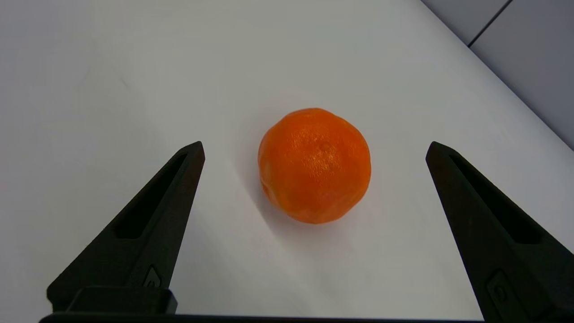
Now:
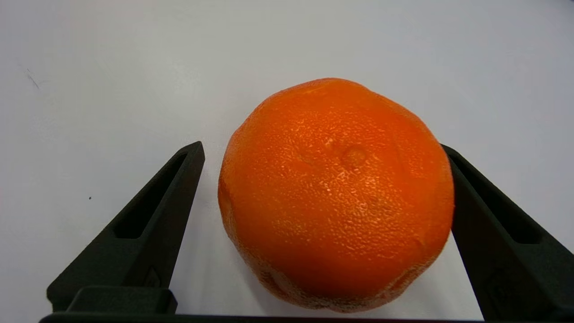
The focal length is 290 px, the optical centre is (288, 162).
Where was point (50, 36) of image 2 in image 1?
[122, 55]
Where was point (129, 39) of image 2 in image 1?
[175, 61]
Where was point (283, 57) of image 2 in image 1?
[279, 84]
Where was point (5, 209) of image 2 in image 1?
[106, 168]
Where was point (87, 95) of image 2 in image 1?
[150, 99]
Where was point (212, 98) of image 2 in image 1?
[231, 108]
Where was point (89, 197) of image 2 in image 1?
[155, 165]
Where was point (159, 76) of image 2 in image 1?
[197, 90]
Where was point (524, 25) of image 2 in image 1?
[443, 76]
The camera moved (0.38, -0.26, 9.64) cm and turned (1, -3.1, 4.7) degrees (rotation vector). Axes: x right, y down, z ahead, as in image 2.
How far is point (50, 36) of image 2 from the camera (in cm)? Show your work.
Same point in image 1: (122, 55)
Lens distortion: small
Corrected for the turn = (122, 55) rotated by (-1, 3.1, -4.7) degrees = (135, 77)
Shift in x = 135 - 50 = 85 px
Pixels from centre = 135 - 288 = -153 px
Depth = (focal length × move right - pixels from centre × move ahead) / shift = (290 × 0.38 - (-153) × 9.64) / 85 = (110.2 - (-1474.92)) / 85 = 1585.12 / 85 = 18.6 cm
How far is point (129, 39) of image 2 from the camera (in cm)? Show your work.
Same point in image 1: (175, 61)
Lens distortion: small
Corrected for the turn = (175, 61) rotated by (-1, 3.1, -4.7) degrees = (186, 77)
Shift in x = 186 - 129 = 57 px
Pixels from centre = 186 - 288 = -102 px
Depth = (focal length × move right - pixels from centre × move ahead) / shift = (290 × 0.38 - (-102) × 9.64) / 57 = (110.2 - (-983.28)) / 57 = 1093.48 / 57 = 19.2 cm
